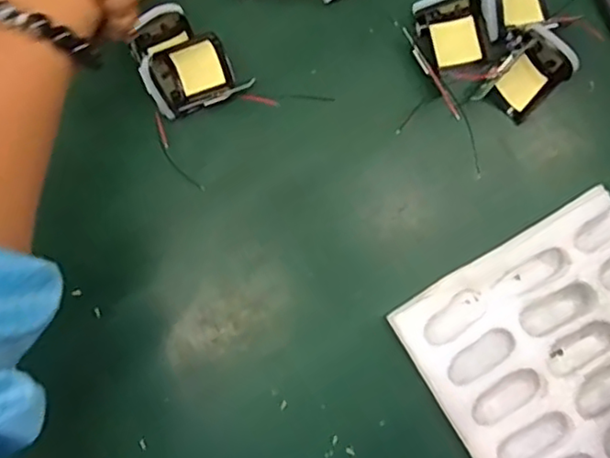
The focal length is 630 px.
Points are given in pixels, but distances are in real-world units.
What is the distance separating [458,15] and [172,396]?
10.22 inches

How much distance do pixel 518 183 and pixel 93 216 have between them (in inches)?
9.18

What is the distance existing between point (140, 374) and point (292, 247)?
10.5cm

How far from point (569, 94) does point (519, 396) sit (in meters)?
0.164

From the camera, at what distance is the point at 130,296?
34.4 centimetres

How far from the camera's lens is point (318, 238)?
353mm

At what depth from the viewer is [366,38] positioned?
350 millimetres

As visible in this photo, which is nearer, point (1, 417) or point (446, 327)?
point (1, 417)

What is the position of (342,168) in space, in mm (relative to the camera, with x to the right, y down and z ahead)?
(21, -35, 353)

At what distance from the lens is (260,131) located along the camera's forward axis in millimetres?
348

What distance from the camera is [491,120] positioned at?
0.347 metres

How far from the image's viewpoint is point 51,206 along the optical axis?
0.336m

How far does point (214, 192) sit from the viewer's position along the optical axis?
0.346 m

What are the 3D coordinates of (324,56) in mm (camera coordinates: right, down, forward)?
(11, -99, 352)

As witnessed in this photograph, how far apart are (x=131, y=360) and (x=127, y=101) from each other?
140 millimetres

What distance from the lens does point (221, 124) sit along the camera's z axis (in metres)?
0.345

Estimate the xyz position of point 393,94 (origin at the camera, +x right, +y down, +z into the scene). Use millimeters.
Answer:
(49, -75, 347)

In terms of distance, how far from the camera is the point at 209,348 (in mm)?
343

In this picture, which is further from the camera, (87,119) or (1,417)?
(87,119)

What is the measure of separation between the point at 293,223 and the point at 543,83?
16.0 centimetres
